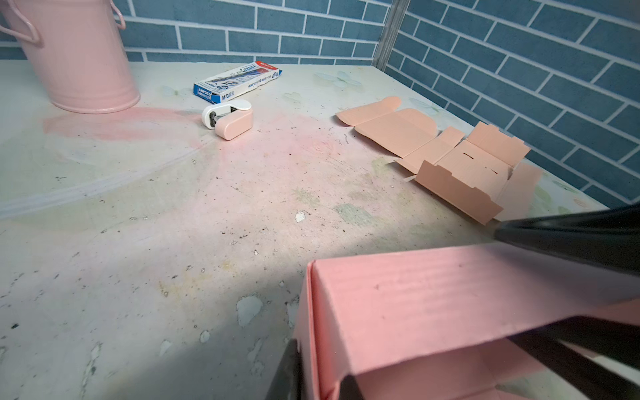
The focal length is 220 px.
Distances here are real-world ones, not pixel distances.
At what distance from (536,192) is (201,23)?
0.686 m

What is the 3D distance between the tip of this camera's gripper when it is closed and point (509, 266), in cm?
9.3

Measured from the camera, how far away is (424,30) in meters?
0.635

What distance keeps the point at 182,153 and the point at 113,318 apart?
0.584ft

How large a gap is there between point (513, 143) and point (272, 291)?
507mm

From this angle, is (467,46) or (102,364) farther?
(467,46)

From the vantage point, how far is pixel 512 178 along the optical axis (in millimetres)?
393

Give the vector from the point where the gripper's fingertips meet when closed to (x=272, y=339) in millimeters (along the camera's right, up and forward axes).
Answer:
(-27, -30, 67)

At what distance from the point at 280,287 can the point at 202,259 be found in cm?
6.8

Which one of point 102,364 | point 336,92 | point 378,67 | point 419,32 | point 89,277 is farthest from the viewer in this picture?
point 378,67

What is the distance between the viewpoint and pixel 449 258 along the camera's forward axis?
0.097 metres

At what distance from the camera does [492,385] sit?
0.170 meters

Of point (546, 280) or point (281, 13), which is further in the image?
point (281, 13)

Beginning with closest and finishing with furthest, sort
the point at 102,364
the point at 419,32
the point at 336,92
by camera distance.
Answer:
the point at 102,364, the point at 336,92, the point at 419,32

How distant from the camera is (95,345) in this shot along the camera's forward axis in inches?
5.48

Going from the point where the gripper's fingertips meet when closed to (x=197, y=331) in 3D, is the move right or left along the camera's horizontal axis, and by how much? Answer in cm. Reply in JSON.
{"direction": "left", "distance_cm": 7.8}

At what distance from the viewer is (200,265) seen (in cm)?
18.4

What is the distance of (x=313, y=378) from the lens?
0.065m

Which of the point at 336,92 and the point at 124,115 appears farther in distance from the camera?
the point at 336,92

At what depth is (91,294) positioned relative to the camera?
0.156m

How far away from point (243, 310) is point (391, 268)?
12.4 cm

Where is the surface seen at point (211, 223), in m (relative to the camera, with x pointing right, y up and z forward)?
(-0.095, -0.004, 0.213)

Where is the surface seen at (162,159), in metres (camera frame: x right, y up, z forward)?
(-0.167, 0.062, 0.252)

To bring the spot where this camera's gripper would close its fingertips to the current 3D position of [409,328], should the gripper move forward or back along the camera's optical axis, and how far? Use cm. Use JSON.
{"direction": "back", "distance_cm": 2.5}

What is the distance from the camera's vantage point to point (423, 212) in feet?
0.948

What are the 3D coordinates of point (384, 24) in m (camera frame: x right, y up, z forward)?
(0.221, 0.550, 0.683)

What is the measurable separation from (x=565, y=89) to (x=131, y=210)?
77.1 cm
